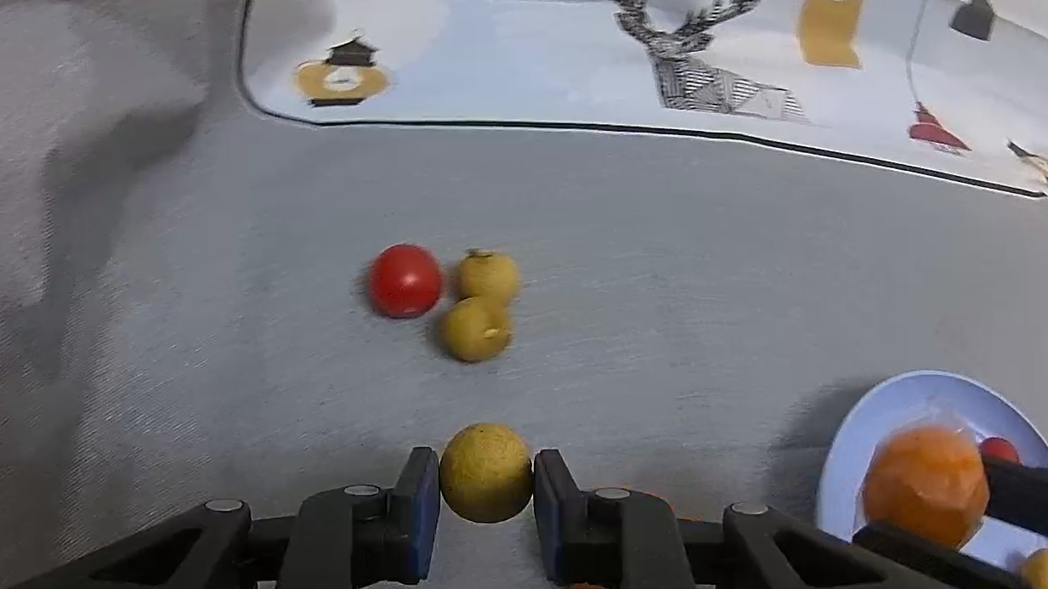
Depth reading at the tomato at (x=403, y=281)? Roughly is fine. 10 inches
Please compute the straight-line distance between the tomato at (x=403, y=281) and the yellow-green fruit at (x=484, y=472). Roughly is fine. 5 inches
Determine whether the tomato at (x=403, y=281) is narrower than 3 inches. yes
